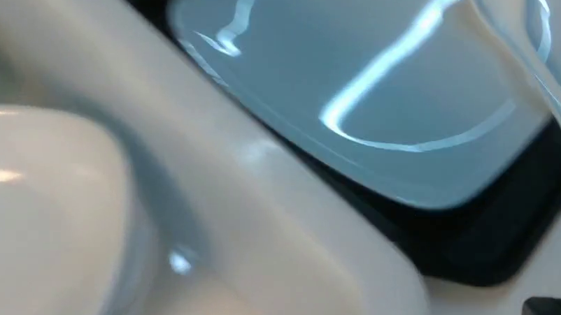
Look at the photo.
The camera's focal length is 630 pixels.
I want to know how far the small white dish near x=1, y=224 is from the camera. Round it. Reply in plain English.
From where the picture was taken, the small white dish near x=1, y=224 is about 26 cm away.

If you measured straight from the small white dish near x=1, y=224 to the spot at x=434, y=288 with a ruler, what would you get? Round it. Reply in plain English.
As the crow flies, the small white dish near x=1, y=224 to the spot at x=434, y=288 is 21 cm.

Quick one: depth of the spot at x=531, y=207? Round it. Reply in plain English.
From where the picture was taken, the spot at x=531, y=207 is about 35 cm away.

